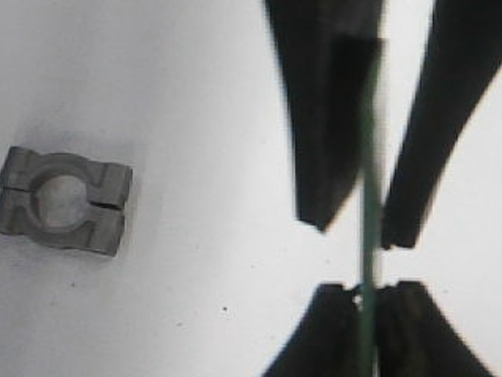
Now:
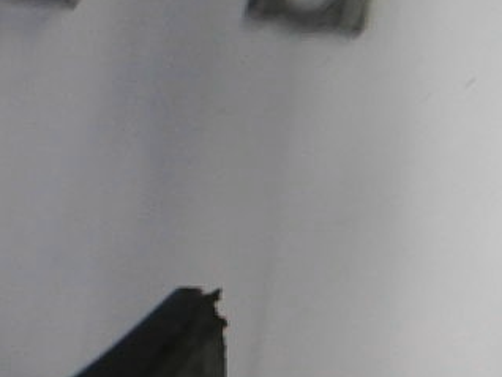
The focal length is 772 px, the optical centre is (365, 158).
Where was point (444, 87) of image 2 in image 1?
[202, 312]
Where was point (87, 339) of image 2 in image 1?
out of view
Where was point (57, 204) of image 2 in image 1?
out of view
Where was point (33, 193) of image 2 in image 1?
out of view
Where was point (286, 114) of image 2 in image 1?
[24, 343]
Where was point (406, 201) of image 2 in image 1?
out of view
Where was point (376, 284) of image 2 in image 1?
out of view
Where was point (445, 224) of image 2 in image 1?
out of view
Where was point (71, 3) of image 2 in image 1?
out of view
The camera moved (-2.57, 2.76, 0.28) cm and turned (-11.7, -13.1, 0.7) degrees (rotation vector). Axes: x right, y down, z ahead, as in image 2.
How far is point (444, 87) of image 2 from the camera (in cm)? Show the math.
In image 1: (202, 312)
Lens distortion: small
Corrected for the turn = (202, 312) rotated by (11.7, 13.1, -0.7) degrees = (384, 151)
Parallax in y = 151 − 87 = 64 px
Pixels from centre = 151 − 158 = -7 px
Depth = (focal length × move down − pixels from centre × move ahead) ÷ parallax = (772 × 2.76 − (-7) × 0.28) ÷ 64 = (2130.72 − (-1.96)) ÷ 64 = 2132.68 ÷ 64 = 33.3 cm
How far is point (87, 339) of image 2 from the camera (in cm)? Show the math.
In image 1: out of view, so can't triangulate
Depth by eye ≈ 34.9 cm
